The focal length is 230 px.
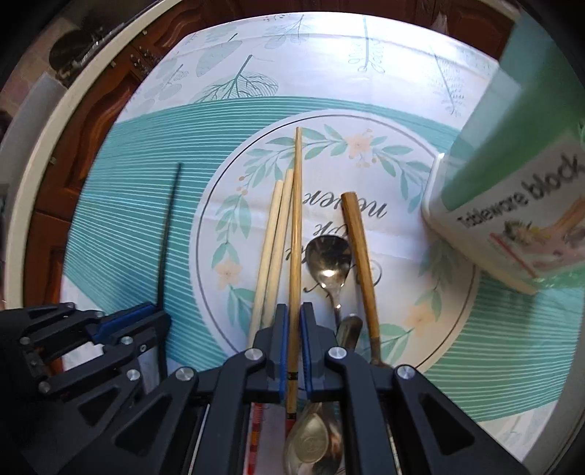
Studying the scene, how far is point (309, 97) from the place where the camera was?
0.546 ft

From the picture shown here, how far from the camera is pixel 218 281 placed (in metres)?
0.154

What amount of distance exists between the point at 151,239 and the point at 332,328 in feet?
0.545

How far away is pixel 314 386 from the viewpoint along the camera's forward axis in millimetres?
66

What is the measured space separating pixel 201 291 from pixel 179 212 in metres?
0.069

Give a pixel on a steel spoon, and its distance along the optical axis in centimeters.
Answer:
(327,259), 13.4 centimeters

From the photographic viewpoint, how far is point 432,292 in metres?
0.122

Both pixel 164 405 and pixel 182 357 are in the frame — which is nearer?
pixel 164 405

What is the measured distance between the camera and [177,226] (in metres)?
0.166

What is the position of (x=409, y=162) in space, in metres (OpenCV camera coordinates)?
(0.088, -0.067, 0.143)

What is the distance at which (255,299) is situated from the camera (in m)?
0.138

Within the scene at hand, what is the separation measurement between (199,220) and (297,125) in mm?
111

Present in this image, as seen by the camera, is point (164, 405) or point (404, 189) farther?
point (404, 189)

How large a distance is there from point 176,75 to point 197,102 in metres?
0.099

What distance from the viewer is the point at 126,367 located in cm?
7.2

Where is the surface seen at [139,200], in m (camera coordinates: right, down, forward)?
(-0.156, -0.052, 0.183)

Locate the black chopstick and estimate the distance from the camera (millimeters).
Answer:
[163, 262], 161 millimeters

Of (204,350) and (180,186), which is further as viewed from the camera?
(180,186)

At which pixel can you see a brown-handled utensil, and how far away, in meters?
(360, 256), 0.127 meters

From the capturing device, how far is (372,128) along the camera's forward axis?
0.500 feet

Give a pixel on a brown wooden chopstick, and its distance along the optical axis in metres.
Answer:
[296,219], 0.141 metres

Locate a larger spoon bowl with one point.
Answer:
(311, 439)
